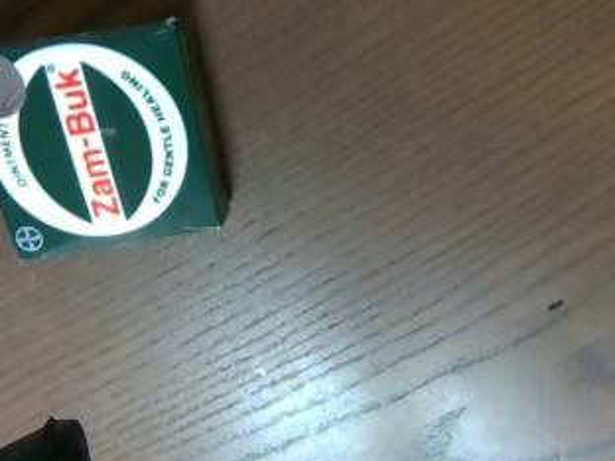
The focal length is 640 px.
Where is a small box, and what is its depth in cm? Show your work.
Pixel: (101, 156)
Opposite edges: (73, 37), (107, 245)
Apparent span = sqrt((107 - 73)^2 + (245 - 37)^2) = 211 px
True span: about 6.0 cm
Distance = focal length * true span / apparent span = 640 * 6.0 / 211 = 18.2 cm
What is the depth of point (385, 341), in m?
0.245
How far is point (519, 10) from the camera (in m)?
0.210
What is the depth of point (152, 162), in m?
0.185
